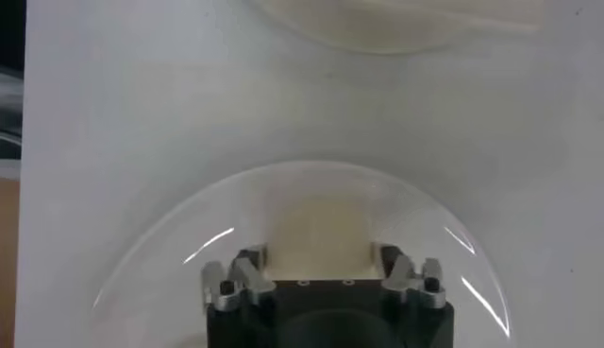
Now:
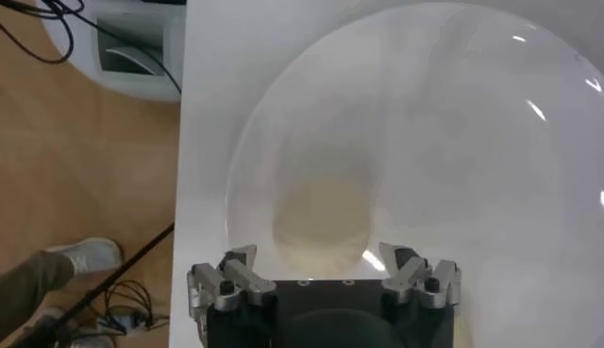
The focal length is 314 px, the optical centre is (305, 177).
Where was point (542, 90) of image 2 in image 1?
[411, 231]
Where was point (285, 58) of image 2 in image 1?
[146, 213]
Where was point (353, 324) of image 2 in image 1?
on the gripper
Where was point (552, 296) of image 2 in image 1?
out of view
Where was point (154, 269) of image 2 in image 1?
out of view
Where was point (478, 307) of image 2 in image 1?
out of view
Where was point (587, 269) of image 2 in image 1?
out of view
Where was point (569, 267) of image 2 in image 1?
out of view
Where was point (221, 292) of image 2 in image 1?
on the gripper
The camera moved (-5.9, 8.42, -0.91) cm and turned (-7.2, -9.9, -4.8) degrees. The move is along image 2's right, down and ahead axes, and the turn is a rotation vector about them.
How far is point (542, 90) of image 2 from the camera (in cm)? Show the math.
In image 1: (411, 231)
Lens distortion: small
Corrected for the turn = (411, 231) rotated by (7.2, 9.9, 4.8) degrees = (470, 205)
Shift in y = 205 - 90 = 115 px
Pixels from centre = 205 - 177 = 28 px
Depth = (focal length · move down - pixels from centre · move ahead) / shift = (314 · 8.42 - 28 · (-0.91)) / 115 = (2643.88 - (-25.48)) / 115 = 2669.36 / 115 = 23.2 cm
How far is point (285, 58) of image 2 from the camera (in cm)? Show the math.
In image 1: (146, 213)
Lens distortion: small
Corrected for the turn = (146, 213) rotated by (7.2, 9.9, 4.8) degrees = (209, 162)
Shift in y = 162 - 58 = 104 px
Pixels from centre = 162 - 177 = -15 px
Depth = (focal length · move down - pixels from centre · move ahead) / shift = (314 · 8.42 - (-15) · (-0.91)) / 104 = (2643.88 - 13.65) / 104 = 2630.23 / 104 = 25.3 cm
